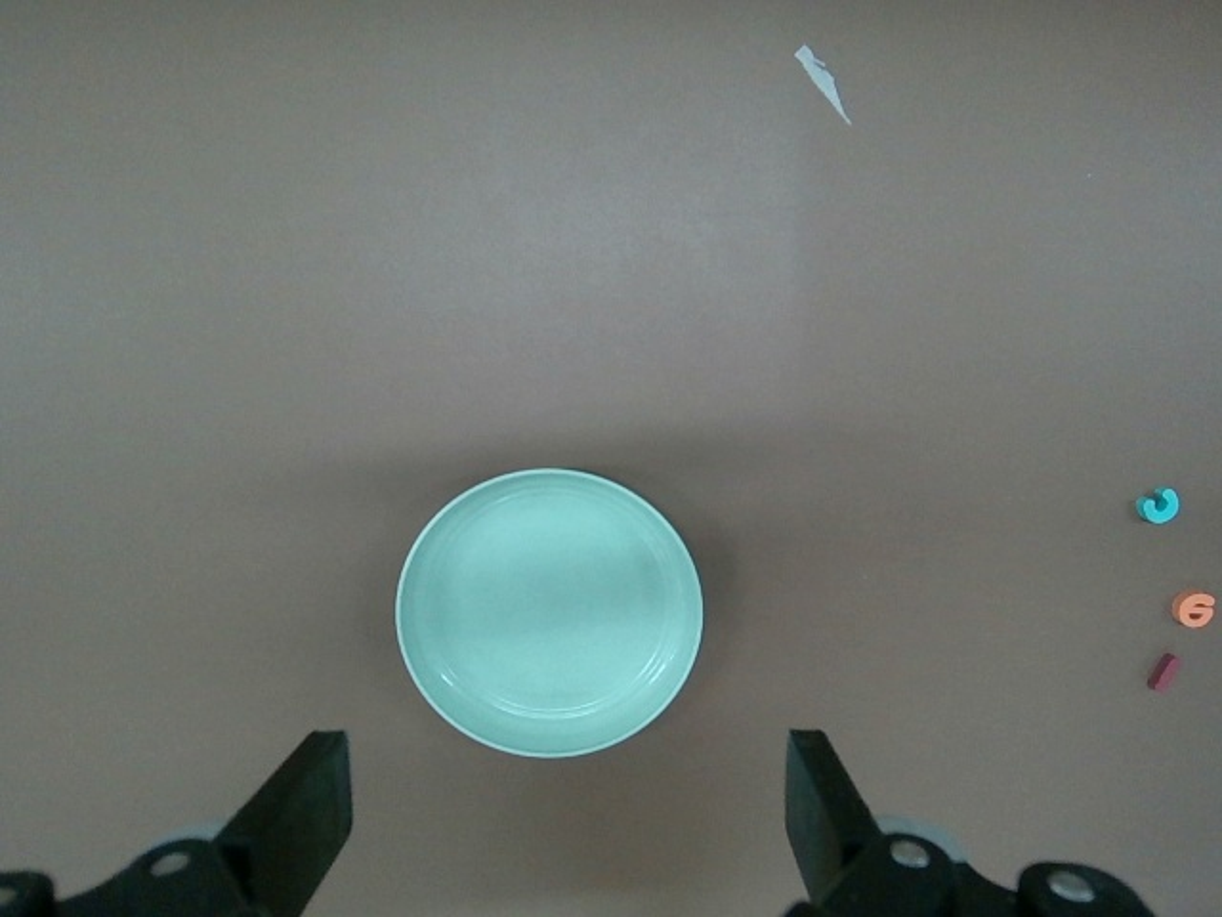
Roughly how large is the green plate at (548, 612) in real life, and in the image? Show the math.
Real span: about 19.6 cm
Opposite edges: (398, 613), (701, 613)
Span in pixels = 701 - 398 = 303 px
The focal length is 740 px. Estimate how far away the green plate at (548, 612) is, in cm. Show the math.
Depth = focal length * real span / span in pixels = 740 * 19.6 / 303 = 47.9 cm
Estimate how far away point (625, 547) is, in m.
0.490
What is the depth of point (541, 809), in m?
0.527
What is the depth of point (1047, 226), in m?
0.471
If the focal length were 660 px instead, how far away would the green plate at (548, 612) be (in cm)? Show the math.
Depth = focal length * real span / span in pixels = 660 * 19.6 / 303 = 42.7 cm
